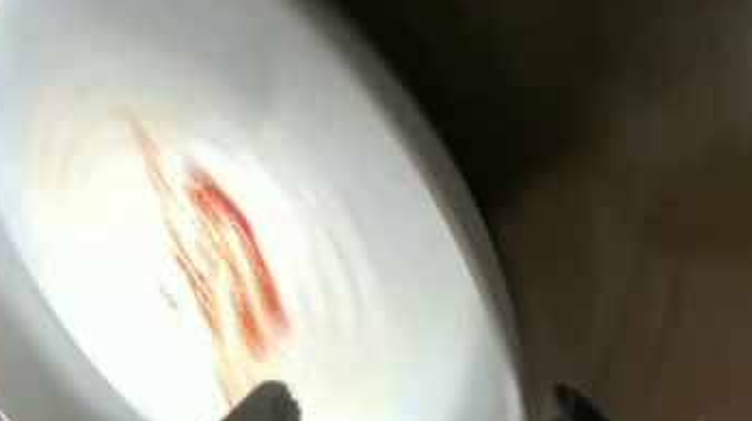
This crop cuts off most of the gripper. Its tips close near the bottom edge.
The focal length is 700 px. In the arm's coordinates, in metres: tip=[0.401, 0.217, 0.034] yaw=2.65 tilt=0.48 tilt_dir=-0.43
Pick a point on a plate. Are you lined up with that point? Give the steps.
Plate: pixel (182, 219)
Going straight down, the gripper lands at: (511, 274)
Gap right in the picture ≈ -0.079 m
Gap up in the picture ≈ -0.011 m, ignoring height (the point only appears above the landing spot because of the viewpoint)
Picture right, in the arm's axes = (cos(yaw), sin(yaw)) = (cos(2.65), sin(2.65)) = (-0.882, 0.472)
Picture up, in the arm's axes = (-sin(yaw), cos(yaw)) = (-0.472, -0.882)
Move = gap right * picture right + gap up * picture up = -0.079 * (-0.882, 0.472) + (-0.011) * (-0.472, -0.882) = (0.075, -0.028) m
Goal = tip + move = (0.401, 0.217) + (0.075, -0.028) = (0.476, 0.189) m
Distance to move = sqrt(0.075^2 + (-0.028)^2) = 0.080 m
Lined up (within 0.02 m)? 0.080 >= 0.02, so no
